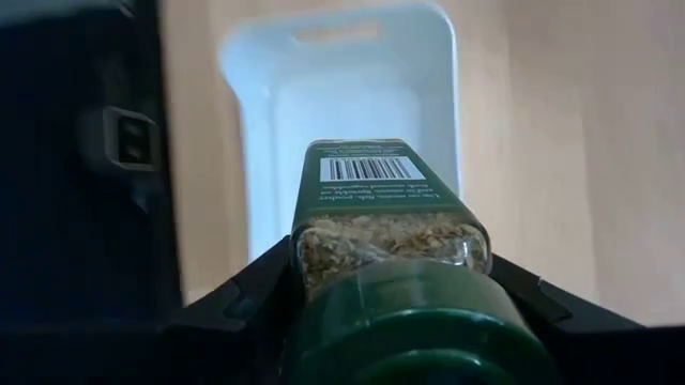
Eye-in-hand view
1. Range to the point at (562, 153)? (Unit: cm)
Approximately 25.2 cm.
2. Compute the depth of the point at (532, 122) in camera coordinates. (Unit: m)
Maybe 0.255 m.
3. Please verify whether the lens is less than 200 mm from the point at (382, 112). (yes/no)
No
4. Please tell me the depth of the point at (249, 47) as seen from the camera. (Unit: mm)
Around 287 mm.
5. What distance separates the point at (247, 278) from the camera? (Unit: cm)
Somewhere near 7.3 cm.
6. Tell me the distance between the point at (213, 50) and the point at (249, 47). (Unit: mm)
Roughly 35 mm.
